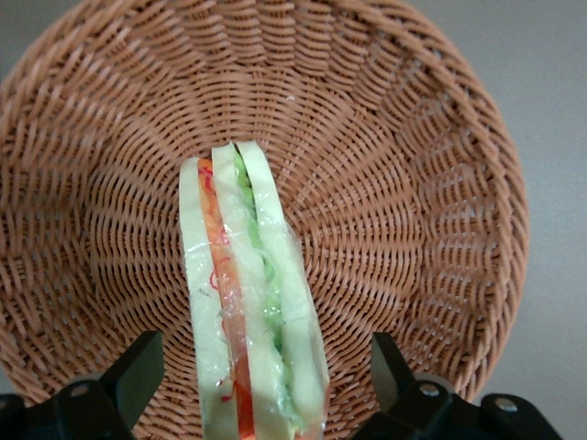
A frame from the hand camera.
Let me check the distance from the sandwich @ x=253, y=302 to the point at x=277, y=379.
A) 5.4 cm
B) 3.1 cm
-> B
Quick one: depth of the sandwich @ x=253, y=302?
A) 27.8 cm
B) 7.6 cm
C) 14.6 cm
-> C
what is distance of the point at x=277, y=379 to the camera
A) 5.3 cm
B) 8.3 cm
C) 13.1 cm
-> C
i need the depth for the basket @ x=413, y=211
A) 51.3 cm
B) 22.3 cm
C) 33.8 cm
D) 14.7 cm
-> B
